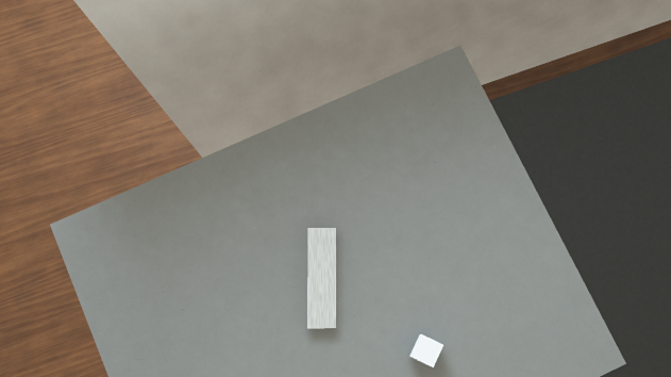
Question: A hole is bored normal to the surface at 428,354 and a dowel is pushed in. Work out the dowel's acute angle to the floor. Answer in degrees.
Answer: roughly 90 degrees

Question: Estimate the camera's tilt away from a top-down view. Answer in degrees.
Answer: roughly 13 degrees

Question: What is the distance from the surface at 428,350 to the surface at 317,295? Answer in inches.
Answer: roughly 5 inches

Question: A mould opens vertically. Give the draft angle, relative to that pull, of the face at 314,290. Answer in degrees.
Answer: roughly 90 degrees

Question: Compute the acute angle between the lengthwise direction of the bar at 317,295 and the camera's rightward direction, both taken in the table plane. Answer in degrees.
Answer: roughly 90 degrees

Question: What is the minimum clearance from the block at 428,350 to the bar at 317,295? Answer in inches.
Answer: roughly 3 inches

